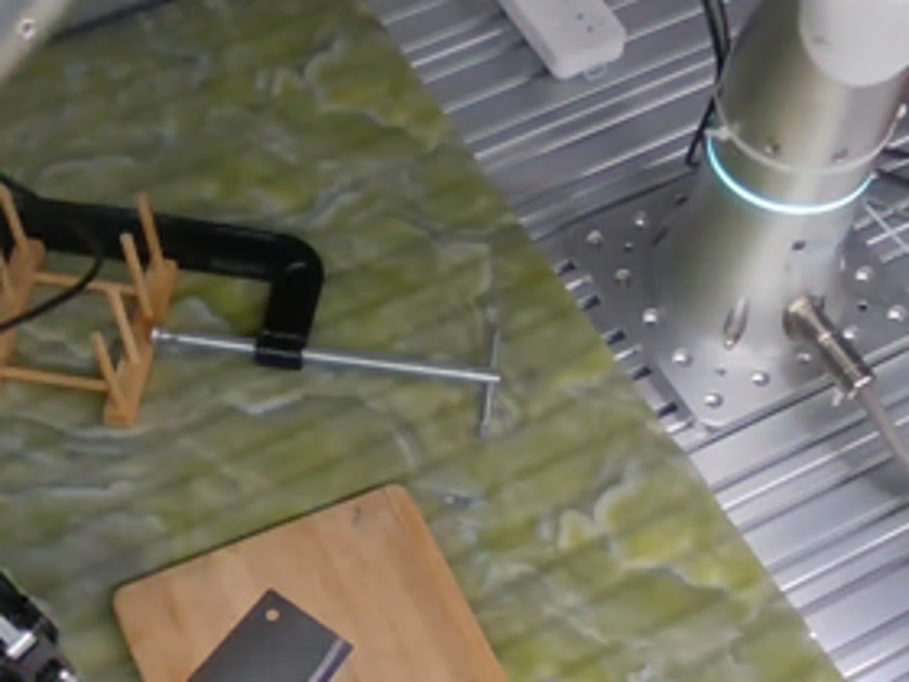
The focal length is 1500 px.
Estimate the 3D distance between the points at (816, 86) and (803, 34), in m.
0.04
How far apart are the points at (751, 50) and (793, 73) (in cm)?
4.1
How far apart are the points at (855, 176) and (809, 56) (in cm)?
13.6
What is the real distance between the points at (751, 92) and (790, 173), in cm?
6.6
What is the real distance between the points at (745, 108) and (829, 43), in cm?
9.7
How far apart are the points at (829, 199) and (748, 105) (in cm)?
10.0
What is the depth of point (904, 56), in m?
0.96
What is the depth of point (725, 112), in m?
1.06
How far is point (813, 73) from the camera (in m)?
0.97
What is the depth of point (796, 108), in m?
1.00
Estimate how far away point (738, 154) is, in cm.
106.2
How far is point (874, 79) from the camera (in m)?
0.97
